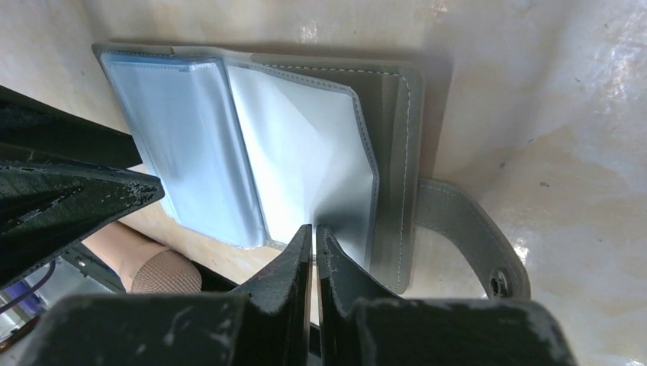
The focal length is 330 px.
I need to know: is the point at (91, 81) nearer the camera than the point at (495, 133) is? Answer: nope
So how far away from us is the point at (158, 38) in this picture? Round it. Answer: 14 cm
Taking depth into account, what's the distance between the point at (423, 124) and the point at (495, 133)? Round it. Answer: 2 cm
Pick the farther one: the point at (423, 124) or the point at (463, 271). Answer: the point at (463, 271)
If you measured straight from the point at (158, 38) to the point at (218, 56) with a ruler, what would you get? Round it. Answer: 4 cm
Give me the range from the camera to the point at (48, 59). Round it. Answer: 19 cm
